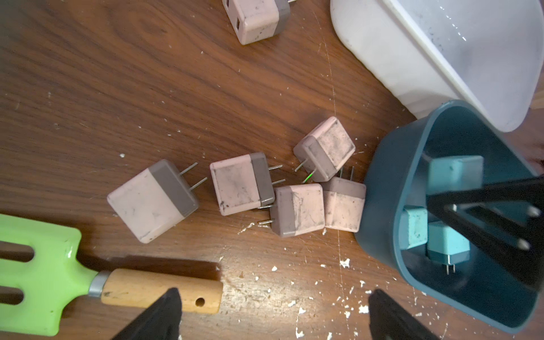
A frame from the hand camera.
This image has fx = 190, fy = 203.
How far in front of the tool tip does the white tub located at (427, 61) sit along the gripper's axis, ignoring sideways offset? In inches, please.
5.1 in

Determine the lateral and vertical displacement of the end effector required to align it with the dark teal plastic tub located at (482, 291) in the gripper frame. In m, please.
right 0.273 m; down 0.142 m

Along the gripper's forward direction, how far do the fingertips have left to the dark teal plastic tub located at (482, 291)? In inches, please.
3.8 in

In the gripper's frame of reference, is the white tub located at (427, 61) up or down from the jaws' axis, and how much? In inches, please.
up 3.9 in

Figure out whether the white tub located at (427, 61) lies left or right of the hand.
right

